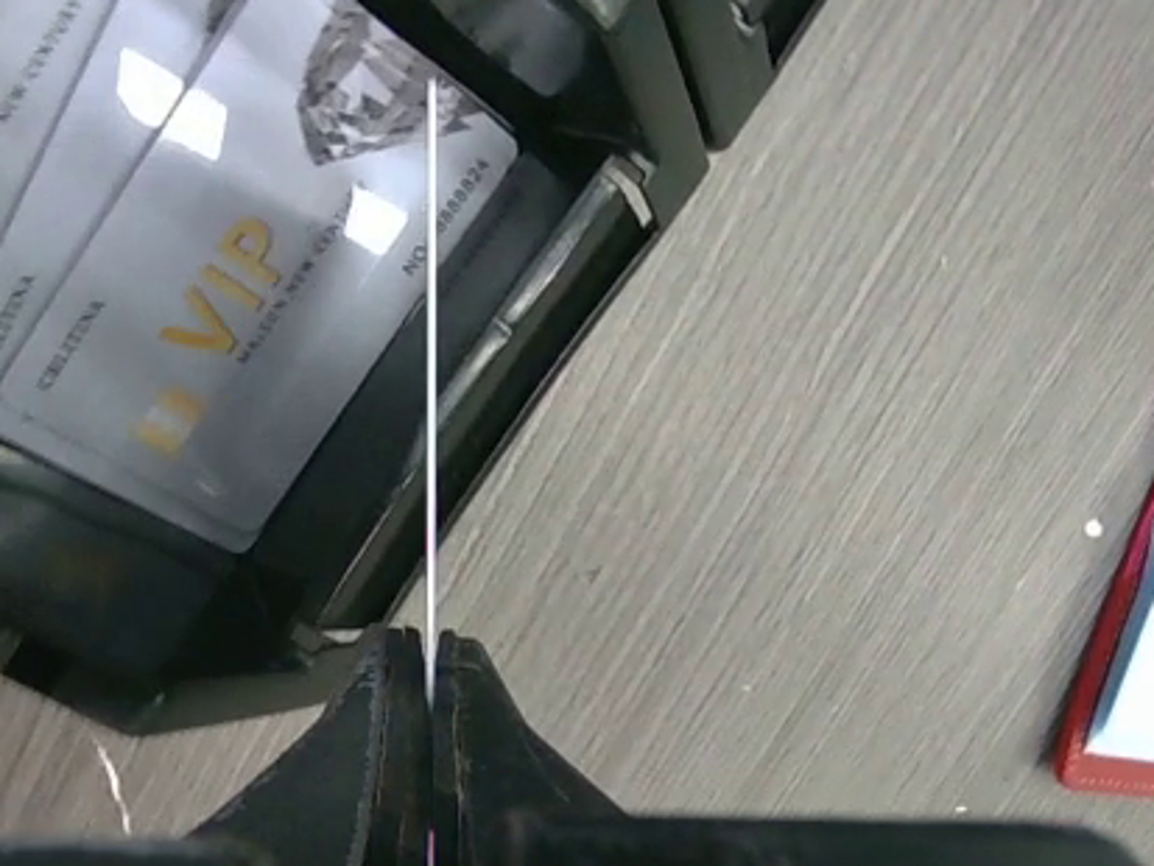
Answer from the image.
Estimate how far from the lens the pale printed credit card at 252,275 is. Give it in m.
Its depth is about 0.193 m.
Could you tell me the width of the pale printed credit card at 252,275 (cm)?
Probably around 5.2 cm.
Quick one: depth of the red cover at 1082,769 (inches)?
11.4 in or so.
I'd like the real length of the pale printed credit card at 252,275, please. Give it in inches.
About 3.7 in.
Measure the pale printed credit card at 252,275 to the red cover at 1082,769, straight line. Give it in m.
I get 0.251 m.
